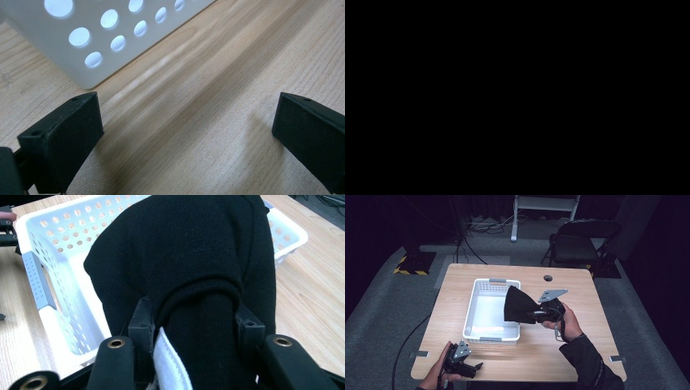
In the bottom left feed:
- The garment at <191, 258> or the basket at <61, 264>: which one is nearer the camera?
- Going with the garment.
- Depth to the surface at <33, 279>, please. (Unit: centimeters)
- About 19.6 centimeters.
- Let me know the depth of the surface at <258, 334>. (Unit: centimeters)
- Its depth is about 7.3 centimeters.
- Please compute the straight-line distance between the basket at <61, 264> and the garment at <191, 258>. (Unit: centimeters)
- Just about 29.3 centimeters.
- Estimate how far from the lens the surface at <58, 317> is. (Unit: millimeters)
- 183 millimeters, roughly.
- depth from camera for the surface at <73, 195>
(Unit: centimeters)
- Close to 41.1 centimeters.
